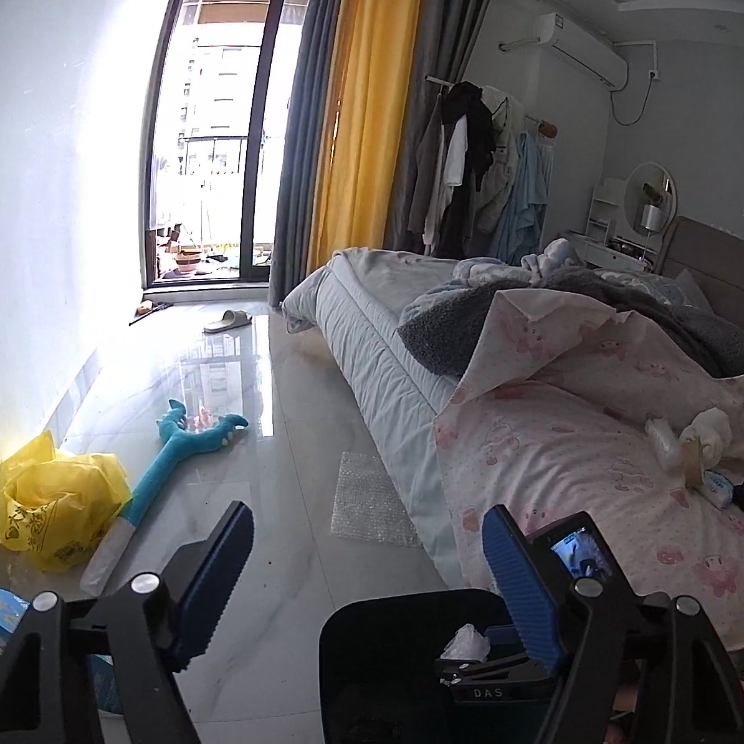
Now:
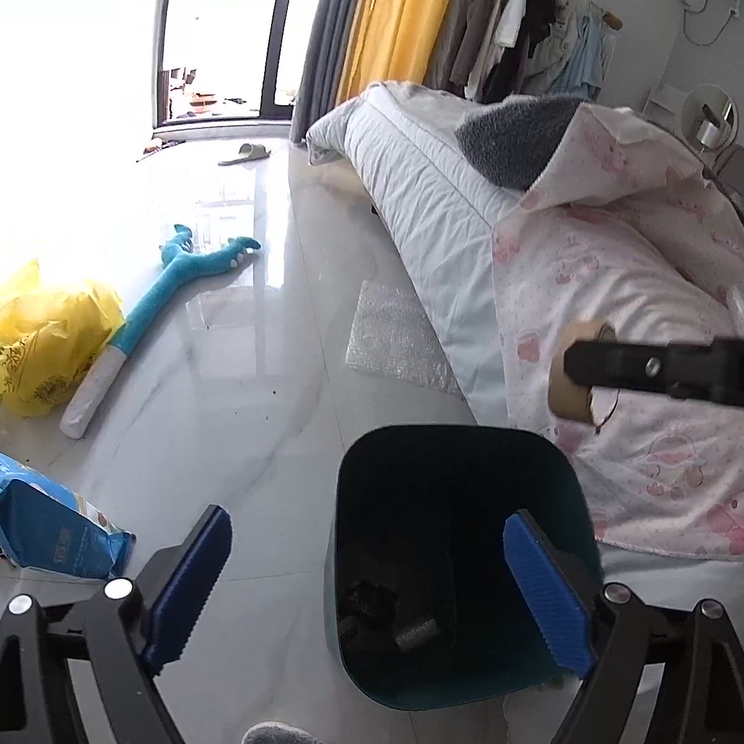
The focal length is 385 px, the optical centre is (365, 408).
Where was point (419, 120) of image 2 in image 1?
[375, 300]
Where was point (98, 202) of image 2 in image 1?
[97, 367]
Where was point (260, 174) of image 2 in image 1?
[243, 342]
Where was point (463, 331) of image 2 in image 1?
[422, 505]
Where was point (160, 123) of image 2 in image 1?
[149, 284]
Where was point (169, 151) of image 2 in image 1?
[158, 315]
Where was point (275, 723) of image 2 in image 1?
out of view
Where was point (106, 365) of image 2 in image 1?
[118, 535]
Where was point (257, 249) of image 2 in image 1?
[245, 426]
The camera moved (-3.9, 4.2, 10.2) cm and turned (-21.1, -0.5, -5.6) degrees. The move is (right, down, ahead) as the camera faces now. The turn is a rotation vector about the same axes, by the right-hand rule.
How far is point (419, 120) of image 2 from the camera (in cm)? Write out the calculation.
Match in image 1: (375, 300)
Lens distortion: too large to triangulate
Depth ≈ 58.8 cm
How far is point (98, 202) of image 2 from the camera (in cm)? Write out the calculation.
Match in image 1: (97, 367)
Lens distortion: too large to triangulate
Depth ≈ 95.2 cm
